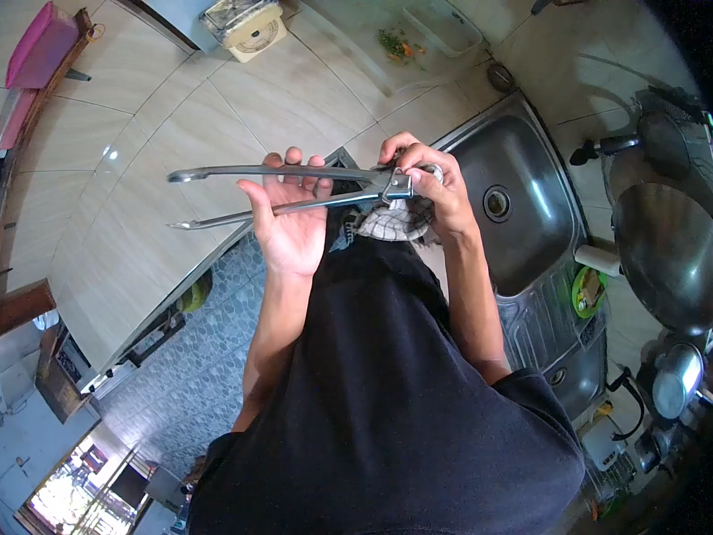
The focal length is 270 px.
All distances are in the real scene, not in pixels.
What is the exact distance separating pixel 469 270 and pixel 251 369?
336mm

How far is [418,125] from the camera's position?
0.568m

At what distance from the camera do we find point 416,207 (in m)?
0.311

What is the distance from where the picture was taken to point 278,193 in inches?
11.23

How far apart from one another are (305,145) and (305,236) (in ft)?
1.232

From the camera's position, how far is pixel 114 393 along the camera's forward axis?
188.9cm

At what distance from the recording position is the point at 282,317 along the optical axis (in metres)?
0.328

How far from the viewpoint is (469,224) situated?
0.951ft

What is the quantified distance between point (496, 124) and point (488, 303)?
0.569m

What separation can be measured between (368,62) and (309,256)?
0.547m

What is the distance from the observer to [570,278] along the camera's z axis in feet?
2.251

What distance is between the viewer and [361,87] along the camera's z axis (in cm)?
55.1

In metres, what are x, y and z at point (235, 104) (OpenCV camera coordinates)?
(-0.287, -0.411, 0.545)

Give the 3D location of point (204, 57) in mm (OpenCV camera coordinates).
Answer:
(-397, -597, 504)

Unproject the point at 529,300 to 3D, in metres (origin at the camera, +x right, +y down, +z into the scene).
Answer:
(0.515, 0.093, 0.687)

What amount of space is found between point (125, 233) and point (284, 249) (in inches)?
28.68

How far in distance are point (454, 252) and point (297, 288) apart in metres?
0.199

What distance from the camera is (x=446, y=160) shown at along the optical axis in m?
0.254
